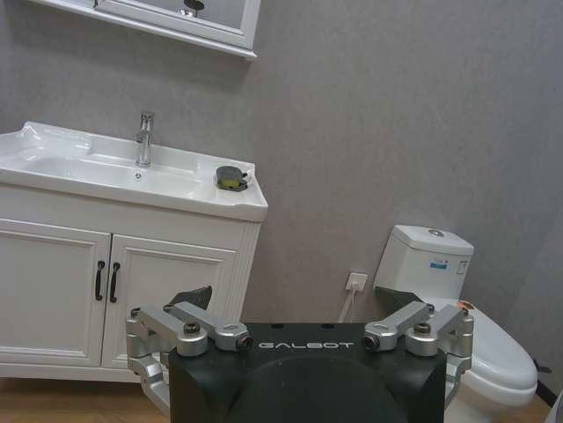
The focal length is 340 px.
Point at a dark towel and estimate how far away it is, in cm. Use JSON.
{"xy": [231, 177], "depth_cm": 116.7}
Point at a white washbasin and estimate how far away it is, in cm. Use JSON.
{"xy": [79, 167], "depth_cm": 112.6}
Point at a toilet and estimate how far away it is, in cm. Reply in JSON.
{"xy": [456, 290], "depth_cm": 147.7}
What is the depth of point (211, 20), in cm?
110.6
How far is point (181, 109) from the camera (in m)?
1.247
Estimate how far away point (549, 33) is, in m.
1.369
